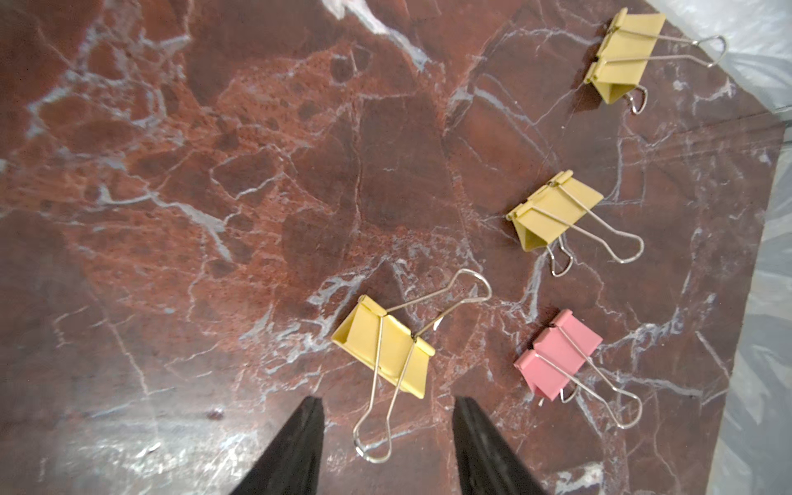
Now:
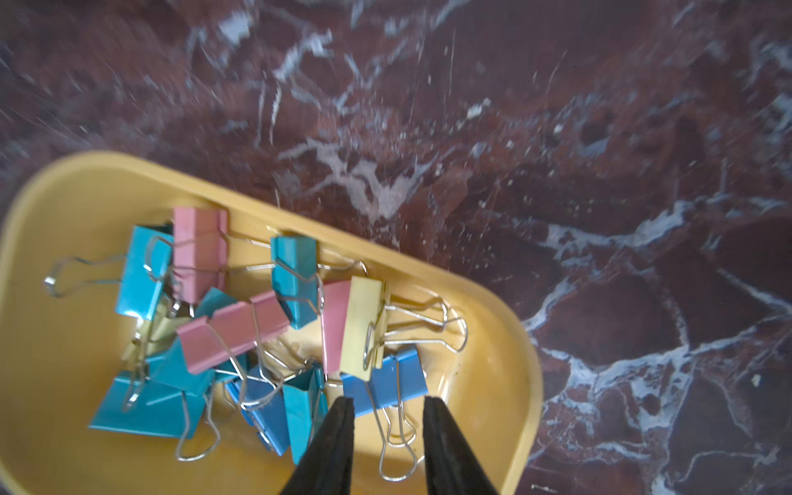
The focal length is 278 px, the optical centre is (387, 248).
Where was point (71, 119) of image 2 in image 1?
out of view
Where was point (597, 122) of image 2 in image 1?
out of view
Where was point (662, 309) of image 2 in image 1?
out of view
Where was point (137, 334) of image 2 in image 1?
out of view
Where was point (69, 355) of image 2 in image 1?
out of view
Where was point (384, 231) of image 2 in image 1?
out of view
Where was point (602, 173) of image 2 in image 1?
out of view
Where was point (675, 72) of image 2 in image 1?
out of view
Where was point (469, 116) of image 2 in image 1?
out of view
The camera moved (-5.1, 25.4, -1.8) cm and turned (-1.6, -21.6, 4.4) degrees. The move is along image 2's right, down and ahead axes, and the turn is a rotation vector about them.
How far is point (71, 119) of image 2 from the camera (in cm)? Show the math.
In image 1: out of view, so can't triangulate
Depth by eye ≈ 18.3 cm
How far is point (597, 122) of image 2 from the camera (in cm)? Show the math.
In image 1: out of view, so can't triangulate
Depth by eye ≈ 17.0 cm
